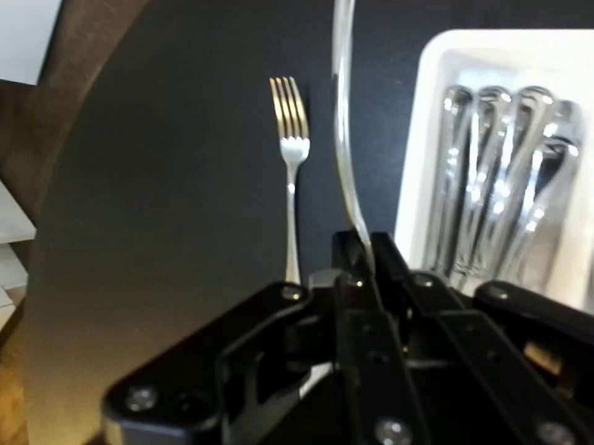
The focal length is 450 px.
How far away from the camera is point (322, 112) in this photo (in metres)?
0.350

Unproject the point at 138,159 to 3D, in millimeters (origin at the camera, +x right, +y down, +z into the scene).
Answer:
(-152, -61, 433)

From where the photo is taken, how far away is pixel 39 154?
5.339 feet

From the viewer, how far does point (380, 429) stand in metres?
0.070

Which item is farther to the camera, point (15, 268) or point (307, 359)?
point (15, 268)

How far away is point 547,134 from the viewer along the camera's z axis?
0.272 m

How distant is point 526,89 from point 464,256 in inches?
4.25

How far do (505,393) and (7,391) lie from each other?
2.230 meters

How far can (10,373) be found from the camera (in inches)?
71.32

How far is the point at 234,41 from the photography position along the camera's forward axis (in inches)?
14.87

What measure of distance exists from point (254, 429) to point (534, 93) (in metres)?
0.256

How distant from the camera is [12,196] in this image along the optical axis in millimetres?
1724

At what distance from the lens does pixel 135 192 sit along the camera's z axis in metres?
0.439

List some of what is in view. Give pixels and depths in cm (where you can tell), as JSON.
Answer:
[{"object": "rack", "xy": [419, 155], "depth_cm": 27.2}, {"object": "spoon", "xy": [343, 123]}]

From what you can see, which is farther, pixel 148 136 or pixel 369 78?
pixel 148 136

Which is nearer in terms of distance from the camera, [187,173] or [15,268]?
[187,173]

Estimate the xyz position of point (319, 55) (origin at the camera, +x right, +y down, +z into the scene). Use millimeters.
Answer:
(17, -128, 347)

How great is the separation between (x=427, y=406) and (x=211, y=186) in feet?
1.104
